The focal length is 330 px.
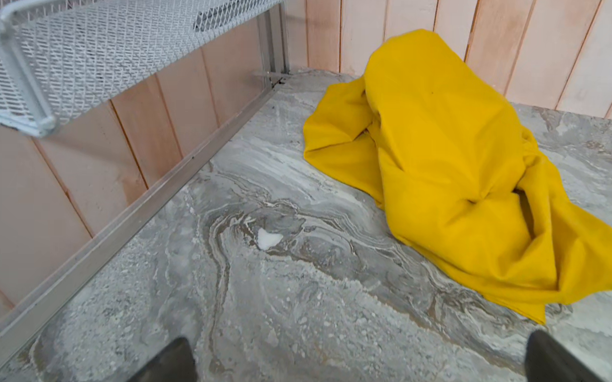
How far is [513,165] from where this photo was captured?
0.825 ft

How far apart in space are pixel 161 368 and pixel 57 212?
0.970ft

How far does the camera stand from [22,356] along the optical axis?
0.244 metres

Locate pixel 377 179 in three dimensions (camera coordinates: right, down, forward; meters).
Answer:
(0.068, -0.010, 0.306)

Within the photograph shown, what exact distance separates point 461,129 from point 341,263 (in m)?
0.152

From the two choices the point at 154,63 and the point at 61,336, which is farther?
the point at 61,336

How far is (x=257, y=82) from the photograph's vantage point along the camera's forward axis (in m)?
0.502

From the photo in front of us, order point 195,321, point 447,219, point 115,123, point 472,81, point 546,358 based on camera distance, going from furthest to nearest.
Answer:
point 115,123, point 472,81, point 195,321, point 447,219, point 546,358

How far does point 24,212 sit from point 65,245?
0.154ft

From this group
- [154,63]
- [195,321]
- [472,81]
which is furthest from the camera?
[472,81]

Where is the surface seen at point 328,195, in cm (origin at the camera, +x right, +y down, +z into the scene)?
(2.4, 0.3, 31.6)

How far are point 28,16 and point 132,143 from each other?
0.792 feet

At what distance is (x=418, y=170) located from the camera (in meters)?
0.252

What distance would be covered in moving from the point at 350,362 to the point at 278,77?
38.3 cm

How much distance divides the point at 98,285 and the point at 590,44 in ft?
1.791

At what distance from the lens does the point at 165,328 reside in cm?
24.5

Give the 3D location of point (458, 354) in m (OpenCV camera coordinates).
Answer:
(0.096, 0.096, 0.206)

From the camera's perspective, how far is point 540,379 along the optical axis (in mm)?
81

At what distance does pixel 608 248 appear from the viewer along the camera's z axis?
192mm

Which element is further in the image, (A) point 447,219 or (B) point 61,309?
(B) point 61,309

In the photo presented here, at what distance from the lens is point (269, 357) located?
8.72 inches

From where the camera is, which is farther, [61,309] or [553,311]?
[61,309]

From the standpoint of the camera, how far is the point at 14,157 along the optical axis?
28.9 centimetres
